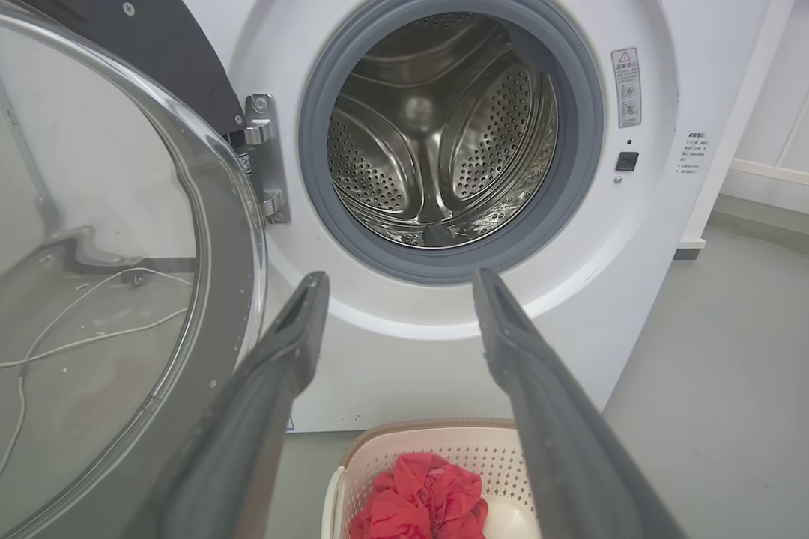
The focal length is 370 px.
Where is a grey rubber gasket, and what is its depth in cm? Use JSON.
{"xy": [443, 266], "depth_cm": 49.0}
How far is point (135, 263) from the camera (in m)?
0.258
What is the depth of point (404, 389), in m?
0.569
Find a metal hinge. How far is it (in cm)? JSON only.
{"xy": [256, 143], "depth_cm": 36.7}
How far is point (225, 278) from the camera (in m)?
0.295
